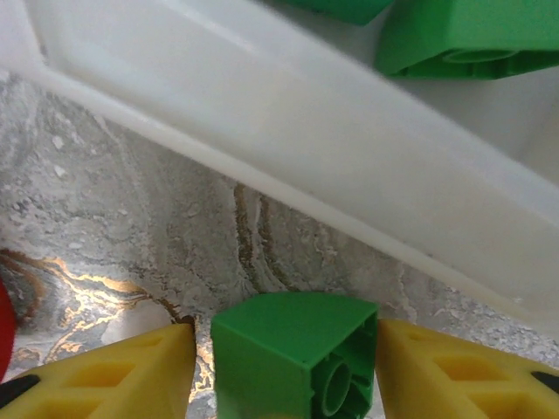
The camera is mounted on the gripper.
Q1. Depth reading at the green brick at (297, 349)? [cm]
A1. ~6.8 cm

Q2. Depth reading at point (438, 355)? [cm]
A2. ~7.0 cm

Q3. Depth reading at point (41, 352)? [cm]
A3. ~9.2 cm

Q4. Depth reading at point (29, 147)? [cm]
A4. ~8.0 cm

